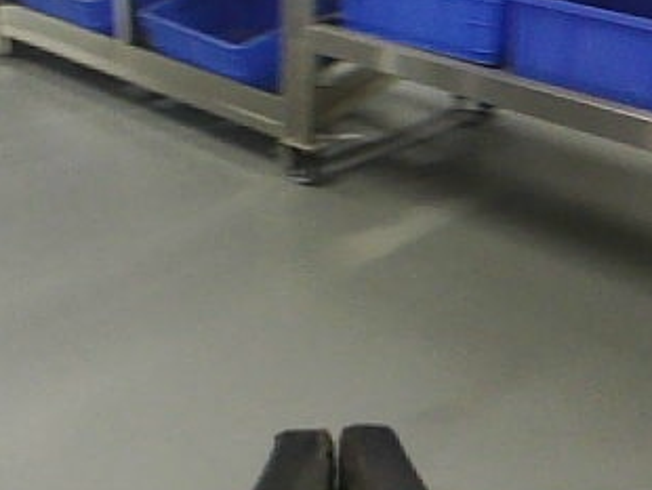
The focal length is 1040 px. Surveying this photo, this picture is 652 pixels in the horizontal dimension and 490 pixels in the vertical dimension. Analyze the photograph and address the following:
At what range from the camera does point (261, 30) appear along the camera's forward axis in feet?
9.675

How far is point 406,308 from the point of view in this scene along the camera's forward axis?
2.023 meters

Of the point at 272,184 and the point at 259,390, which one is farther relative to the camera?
the point at 272,184

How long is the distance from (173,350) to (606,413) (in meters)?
0.752

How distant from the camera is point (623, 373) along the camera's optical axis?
1842 millimetres

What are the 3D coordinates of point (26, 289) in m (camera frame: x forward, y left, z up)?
(2.044, 0.583, -0.086)

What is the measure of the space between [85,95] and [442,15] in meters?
1.299

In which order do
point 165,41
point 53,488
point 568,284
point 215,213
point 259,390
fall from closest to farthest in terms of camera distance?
point 53,488 < point 259,390 < point 568,284 < point 215,213 < point 165,41

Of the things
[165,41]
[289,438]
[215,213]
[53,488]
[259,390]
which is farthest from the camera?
[165,41]

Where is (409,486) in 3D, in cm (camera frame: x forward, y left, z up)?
(10.2, -0.8, -2.4)

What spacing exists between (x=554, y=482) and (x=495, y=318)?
0.476 m

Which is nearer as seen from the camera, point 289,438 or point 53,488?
point 289,438

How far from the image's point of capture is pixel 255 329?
1.930m

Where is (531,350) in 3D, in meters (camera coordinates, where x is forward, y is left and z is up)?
(1.902, -0.375, -0.191)

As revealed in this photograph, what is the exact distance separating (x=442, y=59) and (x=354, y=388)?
2.518ft

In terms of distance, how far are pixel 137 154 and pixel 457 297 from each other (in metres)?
1.016

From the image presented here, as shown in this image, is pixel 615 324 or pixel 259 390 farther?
pixel 615 324

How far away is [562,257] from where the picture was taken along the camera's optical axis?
223.7 centimetres

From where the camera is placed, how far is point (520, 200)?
249.4cm

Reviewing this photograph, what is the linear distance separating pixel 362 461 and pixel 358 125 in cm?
271.1

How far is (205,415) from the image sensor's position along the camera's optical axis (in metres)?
1.689

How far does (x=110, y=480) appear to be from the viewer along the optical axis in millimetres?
1540

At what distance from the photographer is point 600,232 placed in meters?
2.346
